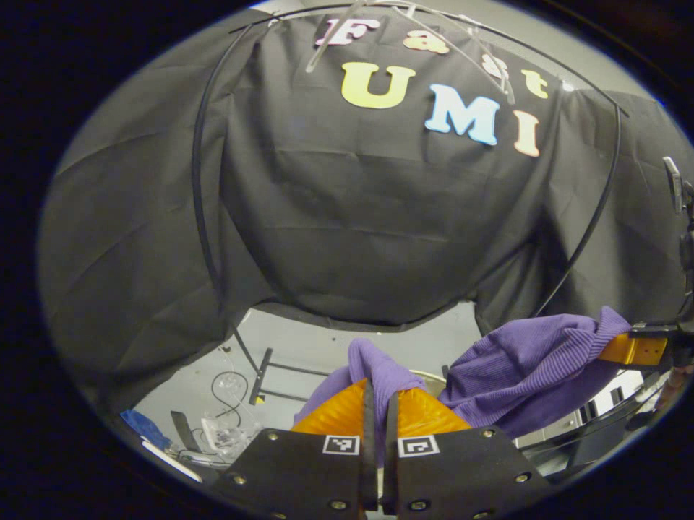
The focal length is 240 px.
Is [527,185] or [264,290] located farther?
[264,290]

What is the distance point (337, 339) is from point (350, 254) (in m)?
0.580

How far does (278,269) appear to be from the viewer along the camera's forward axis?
1.205 meters

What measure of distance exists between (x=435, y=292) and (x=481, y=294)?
364mm

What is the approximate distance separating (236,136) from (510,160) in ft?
4.204

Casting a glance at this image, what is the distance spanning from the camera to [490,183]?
84.6cm

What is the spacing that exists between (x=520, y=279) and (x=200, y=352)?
191.7 centimetres

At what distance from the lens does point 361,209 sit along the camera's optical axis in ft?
3.241

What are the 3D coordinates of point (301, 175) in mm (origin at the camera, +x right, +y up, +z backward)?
(-206, 420, -936)

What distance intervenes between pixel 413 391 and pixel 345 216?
95.3 centimetres

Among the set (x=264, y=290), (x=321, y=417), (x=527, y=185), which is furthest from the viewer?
(x=264, y=290)

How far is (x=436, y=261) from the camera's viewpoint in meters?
1.088

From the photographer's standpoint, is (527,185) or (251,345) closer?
(527,185)

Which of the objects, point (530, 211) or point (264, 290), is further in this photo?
point (264, 290)

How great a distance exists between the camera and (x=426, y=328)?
1.380 metres

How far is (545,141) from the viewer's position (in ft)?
2.184

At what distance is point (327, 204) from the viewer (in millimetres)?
992

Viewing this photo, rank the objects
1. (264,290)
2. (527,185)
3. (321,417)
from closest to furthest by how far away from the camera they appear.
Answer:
(321,417) < (527,185) < (264,290)

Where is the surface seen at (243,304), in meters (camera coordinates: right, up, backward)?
(-0.645, -0.304, -1.306)

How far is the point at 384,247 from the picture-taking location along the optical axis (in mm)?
1073

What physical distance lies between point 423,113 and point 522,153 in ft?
1.712

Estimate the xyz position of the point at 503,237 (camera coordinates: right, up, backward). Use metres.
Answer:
(0.797, 0.139, -0.981)

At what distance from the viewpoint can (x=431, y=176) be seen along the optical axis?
2.881 feet
